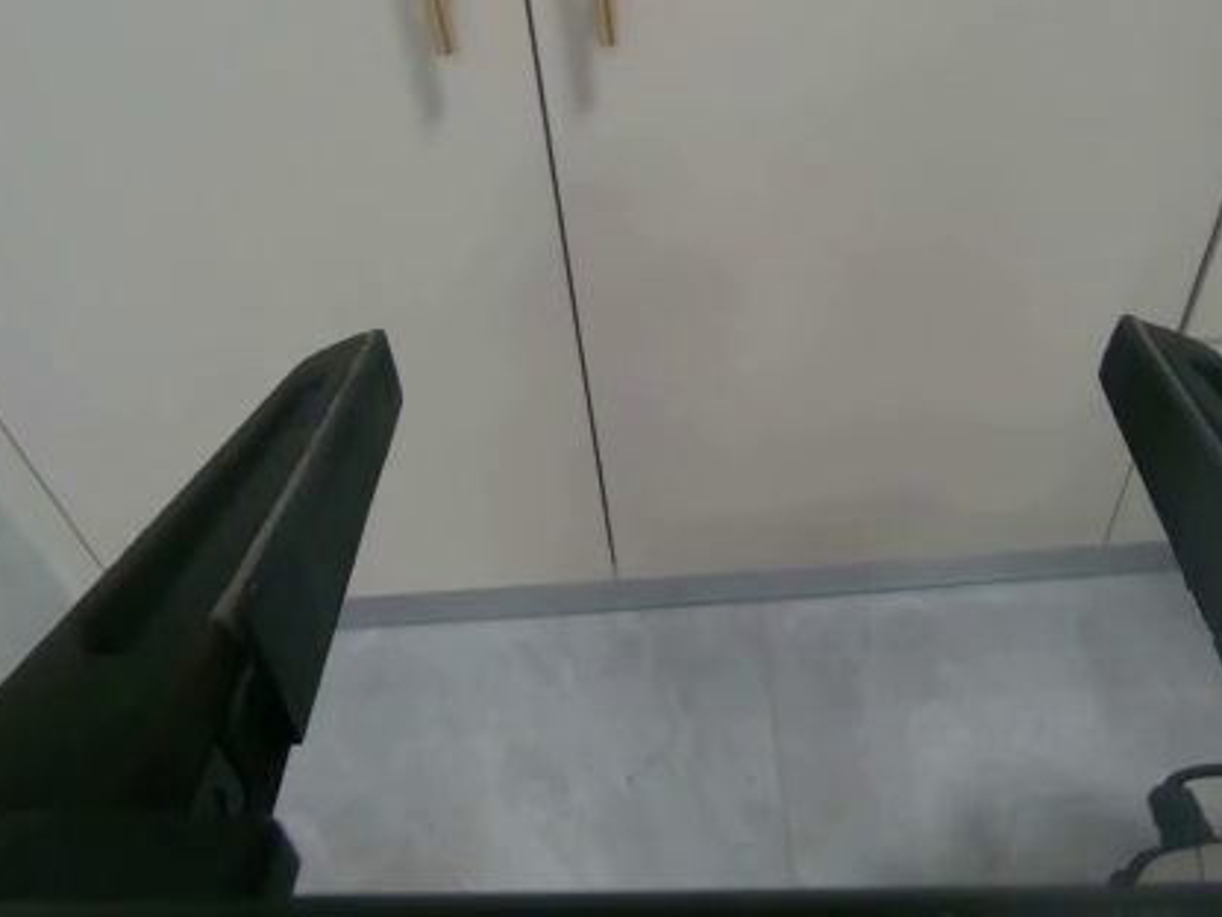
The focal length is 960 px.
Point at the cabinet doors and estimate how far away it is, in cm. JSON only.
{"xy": [894, 242], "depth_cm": 57.6}
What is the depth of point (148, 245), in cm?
54.1
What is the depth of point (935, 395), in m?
0.660
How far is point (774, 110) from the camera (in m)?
0.515
